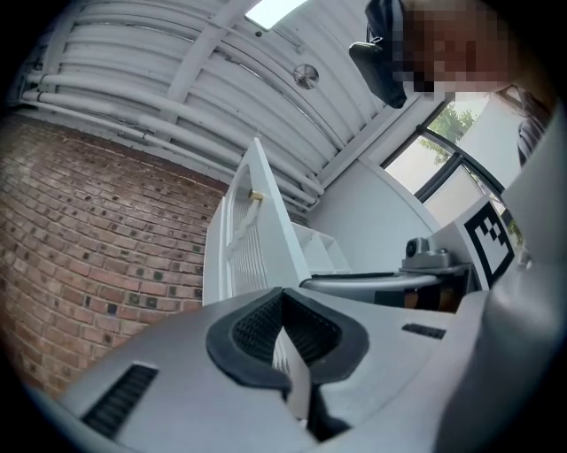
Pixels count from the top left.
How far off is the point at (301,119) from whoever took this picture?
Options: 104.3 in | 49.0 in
49.0 in
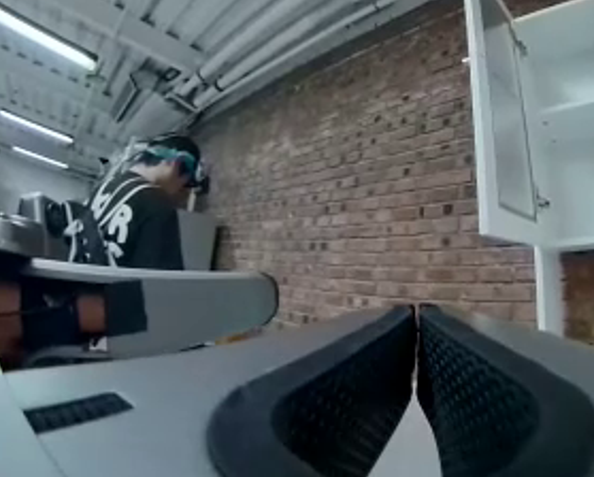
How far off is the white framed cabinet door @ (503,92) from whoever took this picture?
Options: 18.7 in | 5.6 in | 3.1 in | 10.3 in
18.7 in
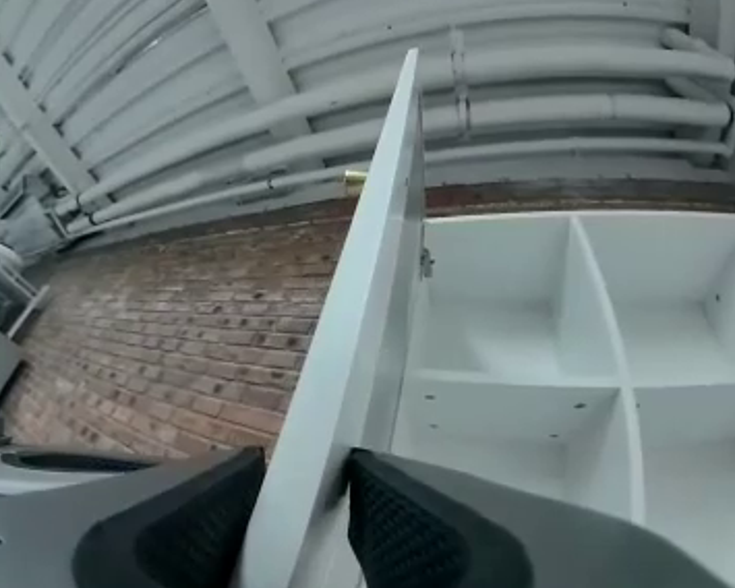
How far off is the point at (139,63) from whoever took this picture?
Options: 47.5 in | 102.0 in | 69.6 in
47.5 in
